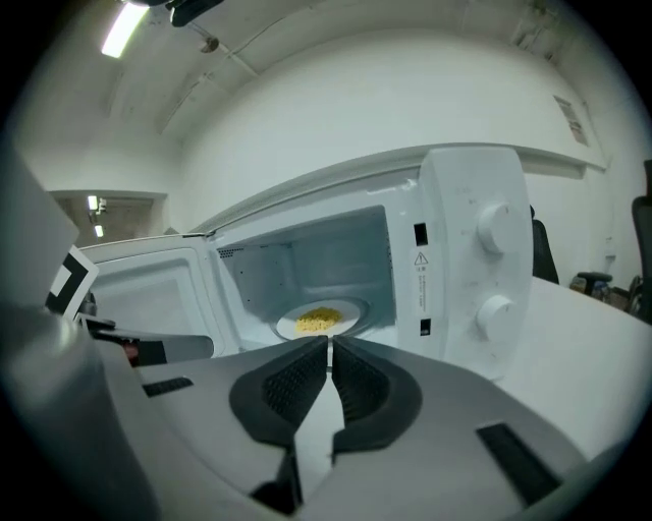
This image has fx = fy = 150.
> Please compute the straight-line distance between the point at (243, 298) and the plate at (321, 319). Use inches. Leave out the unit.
6.6
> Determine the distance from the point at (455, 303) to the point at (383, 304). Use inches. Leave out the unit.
8.4
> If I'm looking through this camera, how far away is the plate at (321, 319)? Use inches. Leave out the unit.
10.6
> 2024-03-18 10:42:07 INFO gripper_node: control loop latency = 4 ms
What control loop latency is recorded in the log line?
4 ms
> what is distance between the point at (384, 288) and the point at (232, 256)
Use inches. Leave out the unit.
14.9
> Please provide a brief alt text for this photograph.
Gripper facing an open white microwave with yellow food inside.
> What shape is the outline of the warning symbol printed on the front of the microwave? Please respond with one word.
Triangle
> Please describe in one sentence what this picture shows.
A gripper is positioned in front of an open white microwave that contains small yellow pieces of food on a white plate, in a room with white walls.
